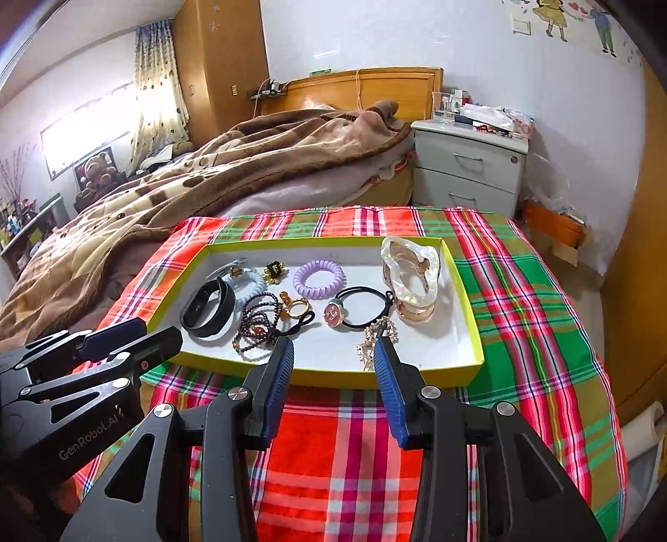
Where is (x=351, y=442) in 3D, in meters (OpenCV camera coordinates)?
(0.013, 0.105, 0.142)

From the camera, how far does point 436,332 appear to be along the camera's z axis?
19.9cm

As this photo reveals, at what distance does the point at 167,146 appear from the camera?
5.915 ft

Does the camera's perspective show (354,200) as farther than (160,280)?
Yes

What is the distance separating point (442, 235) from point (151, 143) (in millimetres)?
2609

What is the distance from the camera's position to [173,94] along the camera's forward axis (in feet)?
5.195

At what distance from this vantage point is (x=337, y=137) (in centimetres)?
93.0

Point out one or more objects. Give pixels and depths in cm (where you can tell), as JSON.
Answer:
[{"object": "gold ring", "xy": [298, 309]}, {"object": "purple coil tie", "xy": [319, 278]}, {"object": "gold hairpin", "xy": [373, 341]}, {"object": "grey nightstand", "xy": [471, 167], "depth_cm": 67.6}, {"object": "dark bead bracelet", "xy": [256, 321]}, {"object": "plaid cloth", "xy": [521, 300], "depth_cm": 20.7}]

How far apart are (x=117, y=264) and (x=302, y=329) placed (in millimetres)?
459

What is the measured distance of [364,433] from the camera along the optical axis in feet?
0.478

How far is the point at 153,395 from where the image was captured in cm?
16.8

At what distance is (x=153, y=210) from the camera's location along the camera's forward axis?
54.5cm

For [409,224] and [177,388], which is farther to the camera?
[409,224]

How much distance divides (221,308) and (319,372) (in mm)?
113

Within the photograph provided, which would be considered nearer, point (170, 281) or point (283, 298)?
point (283, 298)

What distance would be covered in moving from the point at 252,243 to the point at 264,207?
11.92 inches

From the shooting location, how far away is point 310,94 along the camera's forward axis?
4.464 ft

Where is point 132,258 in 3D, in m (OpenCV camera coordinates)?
(-0.416, -0.045, 0.417)
